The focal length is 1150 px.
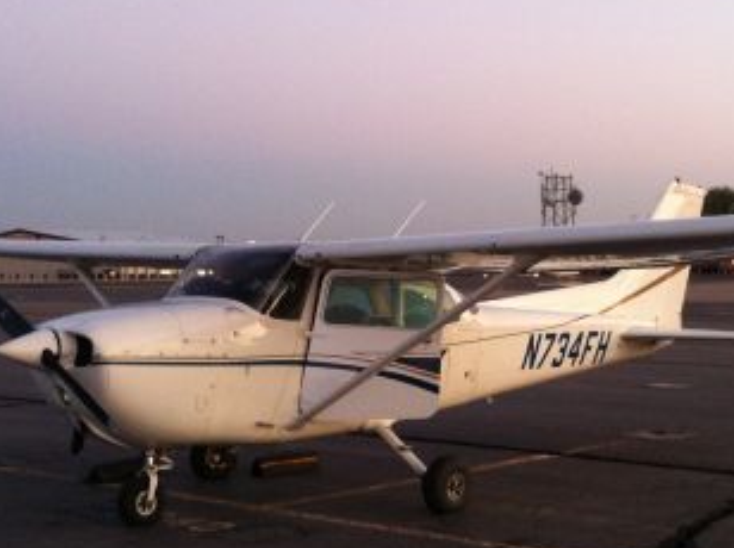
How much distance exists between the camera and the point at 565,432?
12.7 metres

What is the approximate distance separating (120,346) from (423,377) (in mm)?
2725

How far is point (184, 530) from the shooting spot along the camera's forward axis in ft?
26.2

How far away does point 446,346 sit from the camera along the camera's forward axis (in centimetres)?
963

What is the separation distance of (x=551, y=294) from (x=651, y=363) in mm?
10643

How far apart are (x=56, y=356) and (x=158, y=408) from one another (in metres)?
0.78

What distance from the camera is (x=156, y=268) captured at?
37.0 feet

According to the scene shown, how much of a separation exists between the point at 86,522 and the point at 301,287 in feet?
7.52

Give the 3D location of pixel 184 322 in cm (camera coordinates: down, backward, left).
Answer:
(34, -792, 123)

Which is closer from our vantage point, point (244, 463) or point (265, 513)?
point (265, 513)

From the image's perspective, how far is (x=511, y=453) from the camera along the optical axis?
11.3 meters

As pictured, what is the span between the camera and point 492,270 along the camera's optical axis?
9.39 metres

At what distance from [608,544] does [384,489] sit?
8.47 ft

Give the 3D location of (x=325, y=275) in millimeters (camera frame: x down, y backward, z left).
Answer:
(14, -8859, 313)

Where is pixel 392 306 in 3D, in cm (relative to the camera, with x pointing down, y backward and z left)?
(26, -918, -20)

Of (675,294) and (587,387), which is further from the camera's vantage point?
(587,387)

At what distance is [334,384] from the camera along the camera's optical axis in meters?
8.69

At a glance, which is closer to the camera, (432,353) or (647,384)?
(432,353)

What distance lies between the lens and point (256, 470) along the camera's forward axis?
29.8 ft

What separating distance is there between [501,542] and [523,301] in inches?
159

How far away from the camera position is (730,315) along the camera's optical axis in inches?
1376

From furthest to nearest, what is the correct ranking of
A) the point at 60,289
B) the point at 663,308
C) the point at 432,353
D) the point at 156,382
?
the point at 60,289 → the point at 663,308 → the point at 432,353 → the point at 156,382

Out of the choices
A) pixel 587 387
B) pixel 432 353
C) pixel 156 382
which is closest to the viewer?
pixel 156 382
